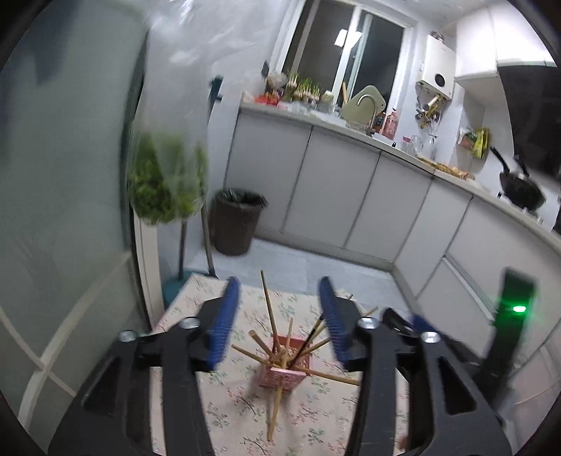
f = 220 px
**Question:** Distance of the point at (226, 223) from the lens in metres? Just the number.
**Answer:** 1.033

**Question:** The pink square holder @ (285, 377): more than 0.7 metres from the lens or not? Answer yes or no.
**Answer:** No.

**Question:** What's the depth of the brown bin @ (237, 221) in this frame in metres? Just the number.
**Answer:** 1.021

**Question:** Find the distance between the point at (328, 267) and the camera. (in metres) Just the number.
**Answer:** 1.267

